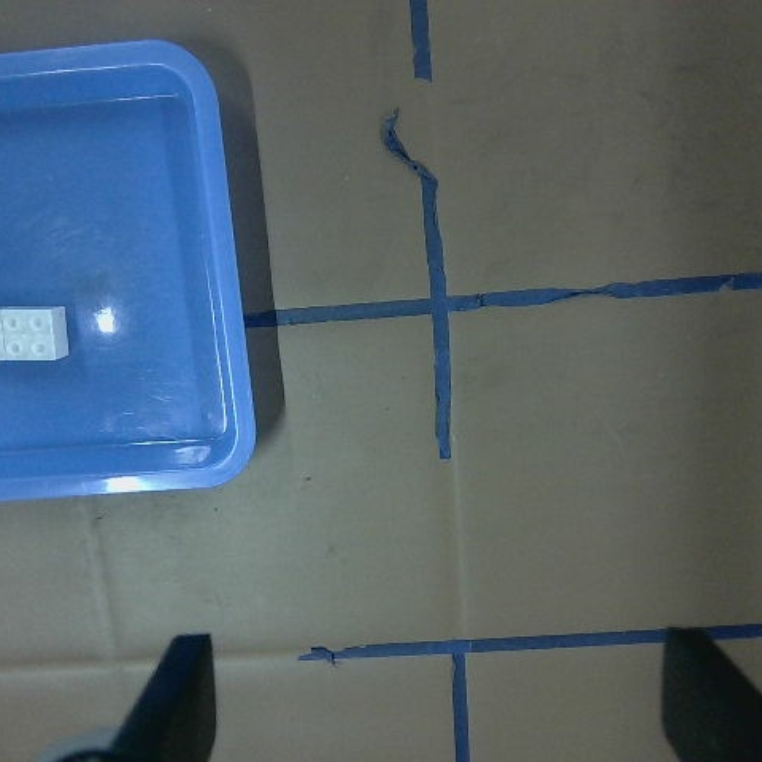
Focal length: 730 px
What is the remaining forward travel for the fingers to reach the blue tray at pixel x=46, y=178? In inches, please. About 12.3 in
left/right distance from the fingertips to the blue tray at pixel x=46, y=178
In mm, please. Left: 220 mm
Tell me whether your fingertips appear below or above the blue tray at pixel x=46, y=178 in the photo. Below
